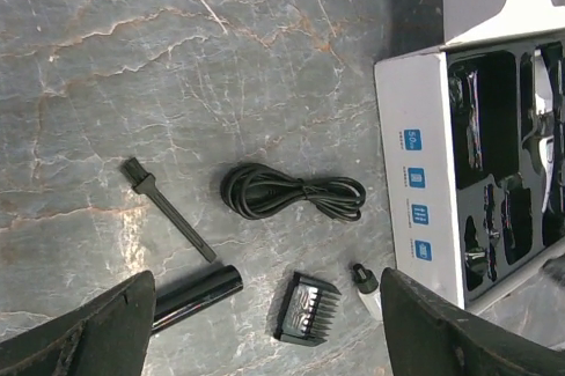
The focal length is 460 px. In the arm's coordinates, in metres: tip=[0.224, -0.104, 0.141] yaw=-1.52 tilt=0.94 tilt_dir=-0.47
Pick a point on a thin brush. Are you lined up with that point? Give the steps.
Thin brush: pixel (167, 207)
Going straight down, the gripper lands at: (139, 233)
Error right in the image: about 0.017 m
Error up in the image: about 0.014 m
Image right, in the arm's axes = (cos(yaw), sin(yaw)) = (cos(-1.52), sin(-1.52)) = (0.051, -0.999)
Image up, in the arm's axes = (-sin(yaw), cos(yaw)) = (0.999, 0.051)
Move = error right * image right + error up * image up = 0.017 * (0.051, -0.999) + 0.014 * (0.999, 0.051) = (0.015, -0.016) m
Goal = tip + move = (0.224, -0.104) + (0.015, -0.016) = (0.239, -0.120) m
Length of the move = sqrt(0.015^2 + (-0.016)^2) = 0.022 m
Lined up (within 0.02 m)? 0.022 >= 0.02, so no
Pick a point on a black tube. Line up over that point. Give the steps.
Black tube: pixel (196, 294)
Going straight down, the gripper lands at: (139, 233)
Error right in the image: about 0.030 m
Error up in the image: about -0.039 m
Image right, in the arm's axes = (cos(yaw), sin(yaw)) = (cos(-1.52), sin(-1.52)) = (0.051, -0.999)
Image up, in the arm's axes = (-sin(yaw), cos(yaw)) = (0.999, 0.051)
Move = error right * image right + error up * image up = 0.030 * (0.051, -0.999) + (-0.039) * (0.999, 0.051) = (-0.037, -0.032) m
Goal = tip + move = (0.224, -0.104) + (-0.037, -0.032) = (0.187, -0.136) m
Length of the move = sqrt((-0.037)^2 + (-0.032)^2) = 0.049 m
Lined up before moving (within 0.02 m)? 0.049 >= 0.02, so no
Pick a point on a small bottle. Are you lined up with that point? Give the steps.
Small bottle: pixel (364, 282)
Going straight down, the gripper lands at: (139, 233)
Error right in the image: about 0.169 m
Error up in the image: about -0.052 m
Image right, in the arm's axes = (cos(yaw), sin(yaw)) = (cos(-1.52), sin(-1.52)) = (0.051, -0.999)
Image up, in the arm's axes = (-sin(yaw), cos(yaw)) = (0.999, 0.051)
Move = error right * image right + error up * image up = 0.169 * (0.051, -0.999) + (-0.052) * (0.999, 0.051) = (-0.043, -0.171) m
Goal = tip + move = (0.224, -0.104) + (-0.043, -0.171) = (0.181, -0.275) m
Length of the move = sqrt((-0.043)^2 + (-0.171)^2) = 0.176 m
Lined up (within 0.02 m)? 0.176 >= 0.02, so no
